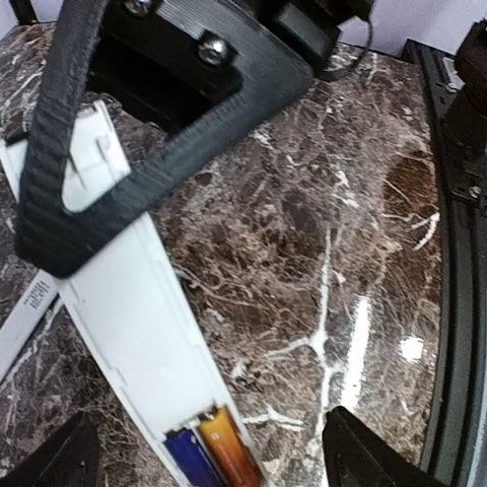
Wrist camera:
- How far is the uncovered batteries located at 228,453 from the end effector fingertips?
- 1.7cm
